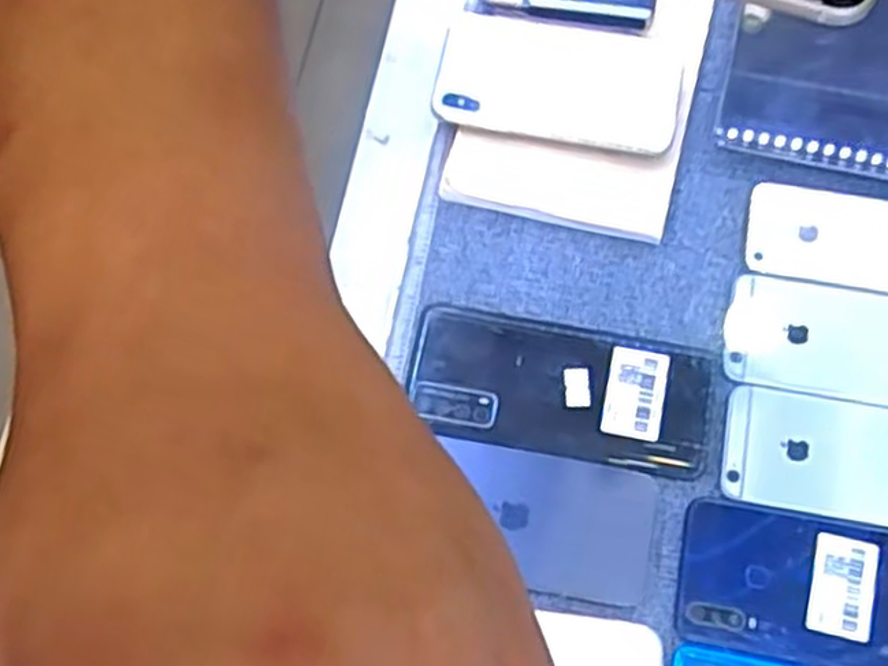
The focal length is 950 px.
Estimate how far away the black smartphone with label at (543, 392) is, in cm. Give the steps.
Endpoints: (410, 366), (712, 422)
True size ~ 16.7 cm
Size in pixels = sqrt((712 - 410)**2 + (422 - 366)**2) = 307 px
Distance from the camera = focal length * true size / size in pixels = 950 * 16.7 / 307 = 51.7 cm
